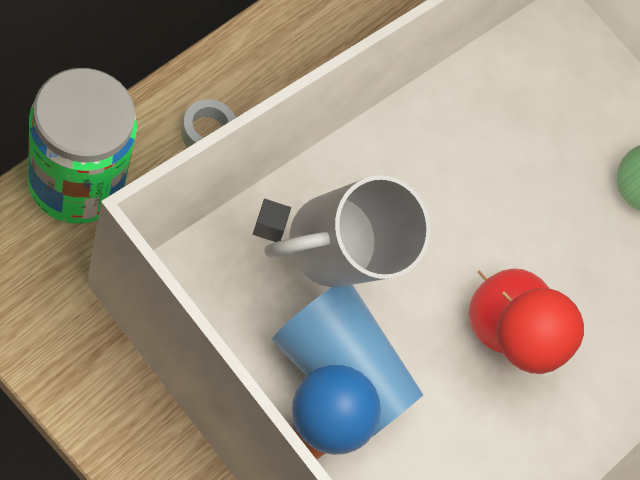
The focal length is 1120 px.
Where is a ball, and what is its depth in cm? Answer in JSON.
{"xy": [336, 409], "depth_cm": 80.6}
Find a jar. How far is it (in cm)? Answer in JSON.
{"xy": [79, 143], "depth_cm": 81.7}
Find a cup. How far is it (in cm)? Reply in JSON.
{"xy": [349, 344], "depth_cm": 86.8}
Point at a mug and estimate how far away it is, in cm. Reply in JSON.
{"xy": [368, 233], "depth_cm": 88.9}
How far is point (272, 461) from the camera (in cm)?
78.3
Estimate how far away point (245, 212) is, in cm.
97.0
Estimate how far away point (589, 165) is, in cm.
107.8
